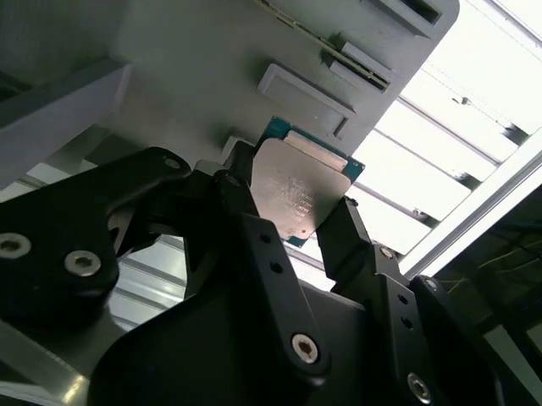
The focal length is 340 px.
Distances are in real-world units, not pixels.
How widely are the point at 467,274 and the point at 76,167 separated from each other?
5.000ft

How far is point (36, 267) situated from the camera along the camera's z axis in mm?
57

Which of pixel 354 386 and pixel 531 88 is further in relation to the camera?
pixel 531 88

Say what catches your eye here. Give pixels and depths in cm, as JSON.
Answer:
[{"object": "cpu", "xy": [304, 193], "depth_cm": 14.4}, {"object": "pale grey fixture plate", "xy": [195, 76], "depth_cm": 19.3}]

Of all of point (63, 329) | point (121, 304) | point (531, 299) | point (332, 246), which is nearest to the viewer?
point (63, 329)

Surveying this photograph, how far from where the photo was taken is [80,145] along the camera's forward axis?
0.716ft

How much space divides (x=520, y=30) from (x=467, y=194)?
107mm

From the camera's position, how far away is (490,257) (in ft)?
4.33

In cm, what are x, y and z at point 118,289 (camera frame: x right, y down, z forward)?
(-13.7, 8.0, 30.1)

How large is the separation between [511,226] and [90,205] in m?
1.48

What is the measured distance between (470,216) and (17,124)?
27.6 centimetres

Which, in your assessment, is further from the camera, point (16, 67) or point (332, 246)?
point (16, 67)

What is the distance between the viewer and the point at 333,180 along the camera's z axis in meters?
0.14

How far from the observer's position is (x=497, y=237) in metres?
1.26

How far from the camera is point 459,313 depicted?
0.328 feet

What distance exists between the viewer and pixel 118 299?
1.009ft

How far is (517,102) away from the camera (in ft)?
0.68

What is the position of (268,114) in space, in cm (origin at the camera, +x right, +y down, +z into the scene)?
(-0.1, -5.3, 20.3)
